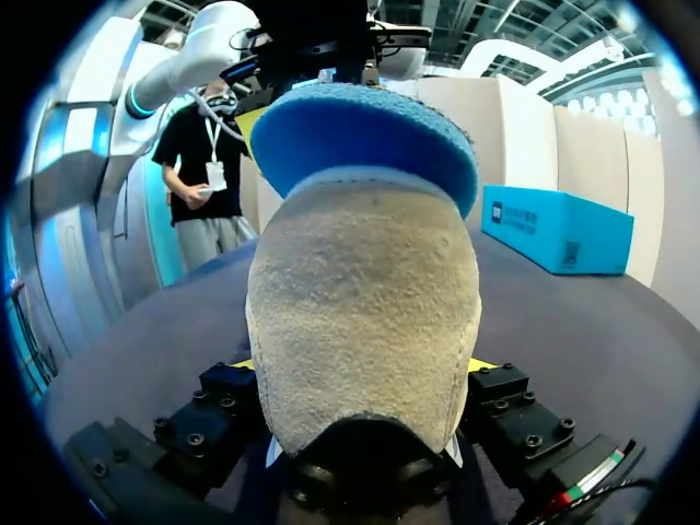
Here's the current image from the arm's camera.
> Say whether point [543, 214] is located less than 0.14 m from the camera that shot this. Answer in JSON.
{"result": false}
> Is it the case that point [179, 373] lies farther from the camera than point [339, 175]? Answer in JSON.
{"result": true}
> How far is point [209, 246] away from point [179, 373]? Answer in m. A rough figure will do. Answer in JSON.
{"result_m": 0.85}
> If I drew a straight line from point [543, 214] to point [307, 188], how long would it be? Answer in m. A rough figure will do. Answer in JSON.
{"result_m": 0.43}
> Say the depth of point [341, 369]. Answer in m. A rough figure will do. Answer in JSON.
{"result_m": 0.05}
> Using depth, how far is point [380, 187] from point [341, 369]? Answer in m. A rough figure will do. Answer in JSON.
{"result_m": 0.05}
